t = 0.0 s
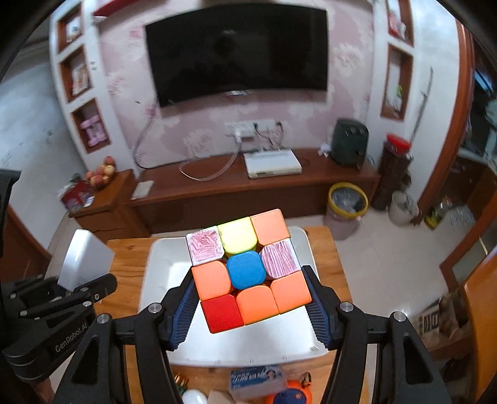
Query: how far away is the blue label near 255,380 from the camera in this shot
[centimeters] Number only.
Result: 21.1
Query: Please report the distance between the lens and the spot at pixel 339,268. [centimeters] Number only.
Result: 38.7
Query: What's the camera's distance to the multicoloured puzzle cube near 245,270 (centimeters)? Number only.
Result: 9.1
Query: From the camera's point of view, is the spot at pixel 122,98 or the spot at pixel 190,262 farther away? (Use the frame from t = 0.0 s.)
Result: spot at pixel 122,98
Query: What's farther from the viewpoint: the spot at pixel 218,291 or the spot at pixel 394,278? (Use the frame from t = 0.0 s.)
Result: spot at pixel 394,278
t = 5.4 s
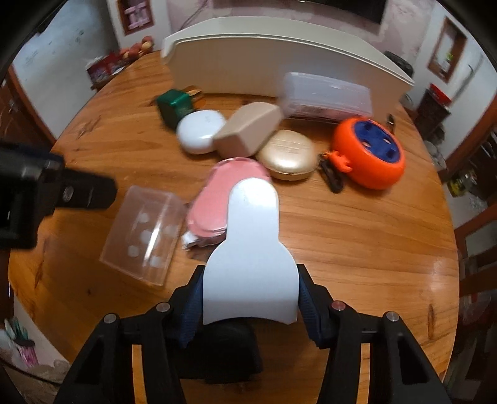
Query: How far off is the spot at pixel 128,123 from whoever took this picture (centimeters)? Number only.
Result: 19.1
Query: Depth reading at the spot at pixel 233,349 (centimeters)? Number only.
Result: 8.6
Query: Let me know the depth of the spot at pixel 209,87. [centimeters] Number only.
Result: 19.5
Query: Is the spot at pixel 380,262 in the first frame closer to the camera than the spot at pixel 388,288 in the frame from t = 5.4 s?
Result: no
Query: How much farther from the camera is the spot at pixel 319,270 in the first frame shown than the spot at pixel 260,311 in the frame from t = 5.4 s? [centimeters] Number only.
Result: 29.8
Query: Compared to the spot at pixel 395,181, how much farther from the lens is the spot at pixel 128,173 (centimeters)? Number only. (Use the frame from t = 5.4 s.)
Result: 2.2
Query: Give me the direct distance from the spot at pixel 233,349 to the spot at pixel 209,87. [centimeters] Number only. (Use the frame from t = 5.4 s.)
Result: 26.3
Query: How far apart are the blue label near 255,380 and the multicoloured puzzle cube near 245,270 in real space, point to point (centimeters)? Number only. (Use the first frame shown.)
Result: 24.6
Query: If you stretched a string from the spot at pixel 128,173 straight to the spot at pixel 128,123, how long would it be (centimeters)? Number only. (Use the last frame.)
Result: 9.5
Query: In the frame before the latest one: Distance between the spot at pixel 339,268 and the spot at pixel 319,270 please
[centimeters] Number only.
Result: 4.7
